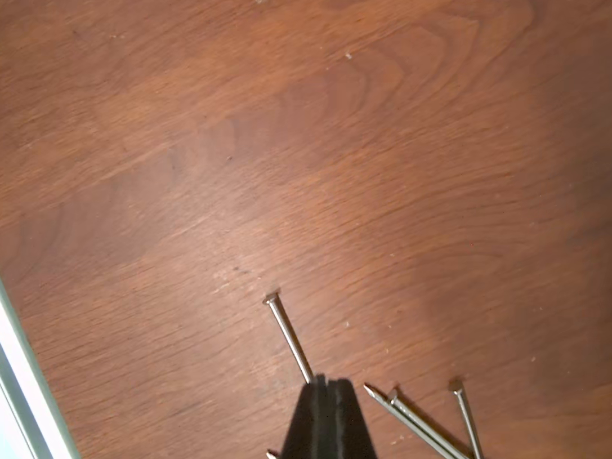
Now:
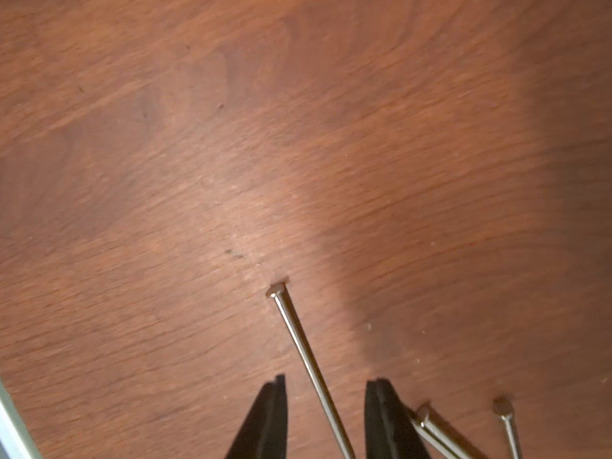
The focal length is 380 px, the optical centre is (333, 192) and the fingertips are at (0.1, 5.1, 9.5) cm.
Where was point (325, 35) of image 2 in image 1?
[305, 105]
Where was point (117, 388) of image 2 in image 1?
[146, 388]
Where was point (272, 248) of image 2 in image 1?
[269, 264]
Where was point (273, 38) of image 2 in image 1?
[268, 108]
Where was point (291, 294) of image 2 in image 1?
[283, 301]
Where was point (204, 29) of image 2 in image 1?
[217, 103]
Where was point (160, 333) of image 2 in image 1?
[182, 338]
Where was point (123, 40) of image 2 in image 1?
[158, 113]
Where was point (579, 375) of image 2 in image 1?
[513, 356]
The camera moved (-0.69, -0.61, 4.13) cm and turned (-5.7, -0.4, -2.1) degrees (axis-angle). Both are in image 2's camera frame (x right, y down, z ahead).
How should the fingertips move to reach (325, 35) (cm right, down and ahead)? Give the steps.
Same point in image 1: (305, 105)
Lens distortion: small
With the camera's turn undone = (305, 105) rotated by (5.7, 0.4, 2.1) degrees = (311, 63)
Shift in y = 63 - 35 = 28 px
Pixels from centre = 63 - 192 = -129 px
Depth = (focal length · move down - pixels from centre · move ahead) / shift = (380 · (-0.61) - (-129) · 4.13) / 28 = (-231.8 - (-532.77)) / 28 = 300.97 / 28 = 10.7 cm
Right of the camera ≈ -0.2 cm
Down from the camera ≈ -4.1 cm
From the fingertips = (right, down, depth) - fingertips = (-0.2, -4.1, 10.7) - (0.1, 5.1, 9.5) = (-0.3, -9.2, 1.2) cm
Is that point where the fingertips would close? no
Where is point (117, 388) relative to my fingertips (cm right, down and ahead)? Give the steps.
Same point in image 1: (146, 388)
Lens distortion: small
With the camera's turn undone = (146, 388) rotated by (5.7, 0.4, 2.1) degrees = (151, 335)
Shift in y = 335 - 388 = -53 px
Pixels from centre = 335 - 192 = 143 px
Depth = (focal length · move down - pixels from centre · move ahead) / shift = (380 · (-0.61) - 143 · 4.13) / (-53) = (-231.8 - 590.59) / (-53) = -822.39 / (-53) = 15.5 cm
Right of the camera ≈ -8.8 cm
Down from the camera ≈ 7.5 cm
From the fingertips = (right, down, depth) - fingertips = (-8.8, 7.5, 15.5) - (0.1, 5.1, 9.5) = (-8.9, 2.4, 6.0) cm
Is that point where the fingertips would close? no
